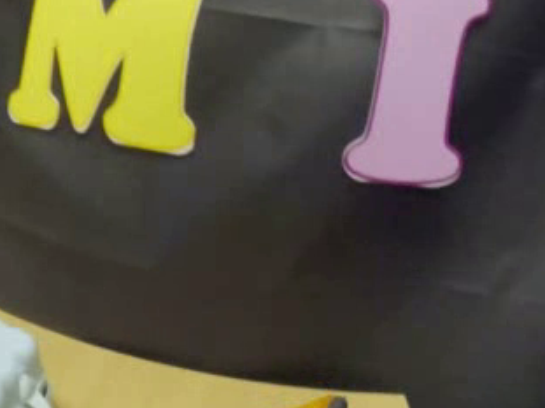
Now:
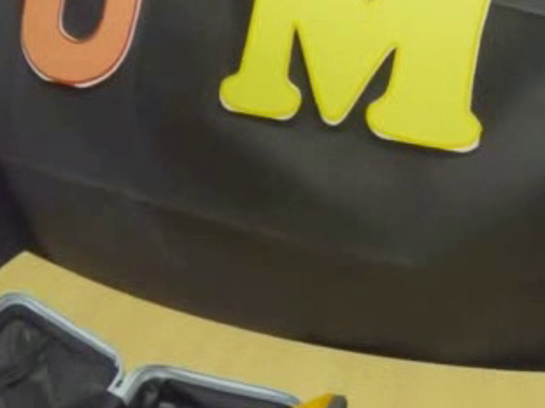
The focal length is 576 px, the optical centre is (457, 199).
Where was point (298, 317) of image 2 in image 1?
[70, 326]
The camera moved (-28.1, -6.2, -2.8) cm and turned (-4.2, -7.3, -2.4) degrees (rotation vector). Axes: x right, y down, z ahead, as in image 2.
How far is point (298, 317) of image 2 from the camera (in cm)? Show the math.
Same point in image 1: (70, 326)
Lens distortion: too large to triangulate
Estimated depth ~ 87.2 cm
